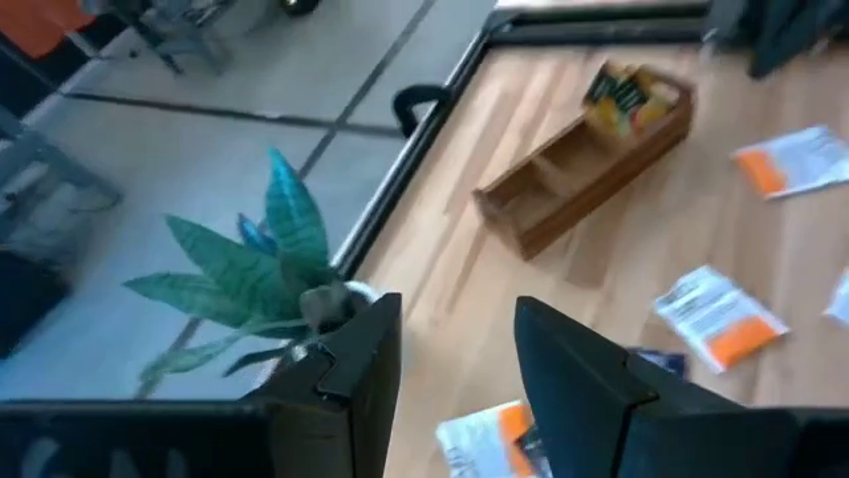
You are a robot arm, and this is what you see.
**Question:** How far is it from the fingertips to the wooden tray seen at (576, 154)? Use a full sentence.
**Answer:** The Euclidean distance from the gripper fingertips to the wooden tray seen at (576, 154) is 17.4in.

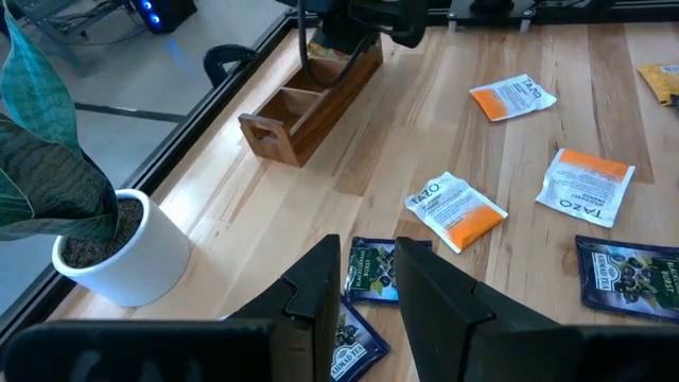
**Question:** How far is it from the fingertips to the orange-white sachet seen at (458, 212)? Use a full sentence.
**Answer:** The Euclidean distance from the gripper fingertips to the orange-white sachet seen at (458, 212) is 9.8in.

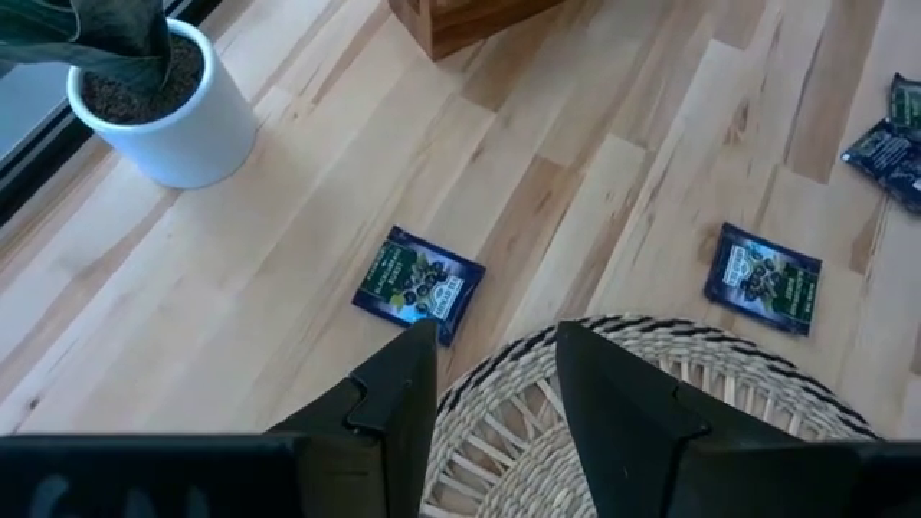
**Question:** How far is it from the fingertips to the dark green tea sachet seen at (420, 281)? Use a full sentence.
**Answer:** The Euclidean distance from the gripper fingertips to the dark green tea sachet seen at (420, 281) is 9.1in.

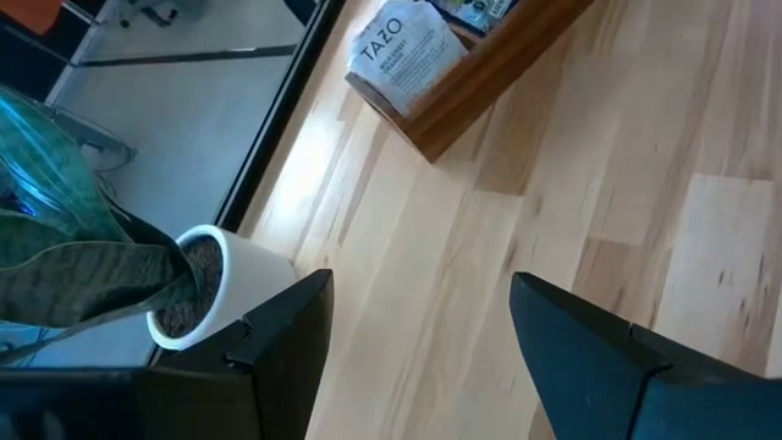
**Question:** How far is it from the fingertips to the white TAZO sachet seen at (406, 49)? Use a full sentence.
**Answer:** The Euclidean distance from the gripper fingertips to the white TAZO sachet seen at (406, 49) is 8.6in.

